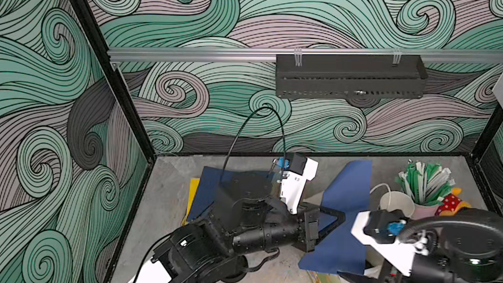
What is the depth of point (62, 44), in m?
0.822
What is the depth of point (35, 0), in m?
0.739
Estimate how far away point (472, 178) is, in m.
1.180
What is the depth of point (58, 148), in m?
0.812
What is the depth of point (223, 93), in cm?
109.7
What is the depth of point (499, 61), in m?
0.983
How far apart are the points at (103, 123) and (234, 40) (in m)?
0.450
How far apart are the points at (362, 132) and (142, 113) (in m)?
0.758
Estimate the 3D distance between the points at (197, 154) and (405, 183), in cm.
75.8
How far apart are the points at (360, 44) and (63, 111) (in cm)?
78.3
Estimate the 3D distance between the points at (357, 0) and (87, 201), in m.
0.880
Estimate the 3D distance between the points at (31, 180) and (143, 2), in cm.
50.7
